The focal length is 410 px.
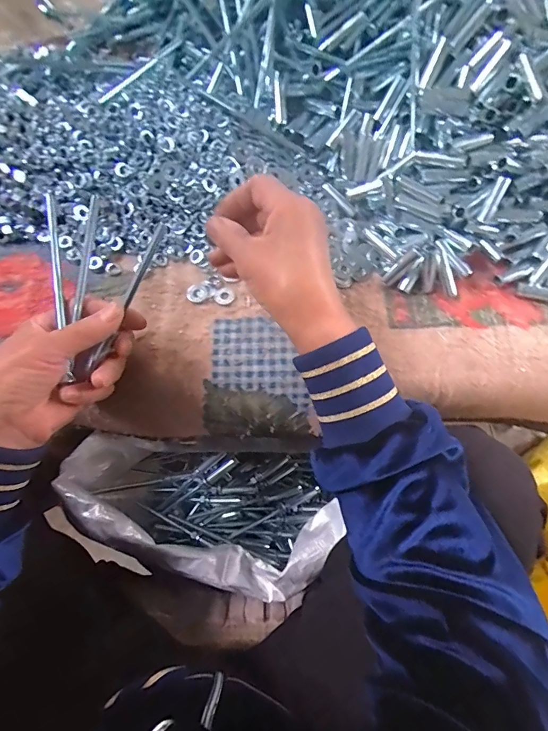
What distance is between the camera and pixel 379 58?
40.6cm

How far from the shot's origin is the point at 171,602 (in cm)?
48.2

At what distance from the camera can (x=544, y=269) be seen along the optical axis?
37.7 centimetres

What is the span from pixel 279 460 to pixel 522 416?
28.0 cm

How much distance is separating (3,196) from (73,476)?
28.0cm

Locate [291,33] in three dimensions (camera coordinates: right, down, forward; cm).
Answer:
(1.8, -34.3, 42.2)

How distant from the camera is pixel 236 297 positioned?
0.37 m

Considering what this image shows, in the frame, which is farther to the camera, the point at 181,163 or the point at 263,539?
the point at 263,539

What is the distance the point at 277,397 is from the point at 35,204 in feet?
0.93

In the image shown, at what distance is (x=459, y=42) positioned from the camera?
14.59 inches

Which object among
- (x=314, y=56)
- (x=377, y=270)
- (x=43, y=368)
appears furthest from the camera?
(x=314, y=56)

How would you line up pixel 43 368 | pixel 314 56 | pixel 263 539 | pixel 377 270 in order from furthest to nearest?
pixel 263 539
pixel 314 56
pixel 377 270
pixel 43 368

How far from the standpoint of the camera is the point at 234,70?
419 mm

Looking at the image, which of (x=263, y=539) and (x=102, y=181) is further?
(x=263, y=539)

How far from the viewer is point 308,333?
0.842 feet

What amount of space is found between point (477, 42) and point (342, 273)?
23.5 centimetres

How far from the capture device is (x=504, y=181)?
1.186 feet

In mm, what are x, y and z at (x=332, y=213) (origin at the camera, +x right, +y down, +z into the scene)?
(56, -145, 392)

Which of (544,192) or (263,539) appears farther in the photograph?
(263,539)

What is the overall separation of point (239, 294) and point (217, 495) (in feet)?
0.88

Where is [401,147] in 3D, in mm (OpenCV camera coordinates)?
(125, -213, 400)

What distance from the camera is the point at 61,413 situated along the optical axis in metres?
0.29

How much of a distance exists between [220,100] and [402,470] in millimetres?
381
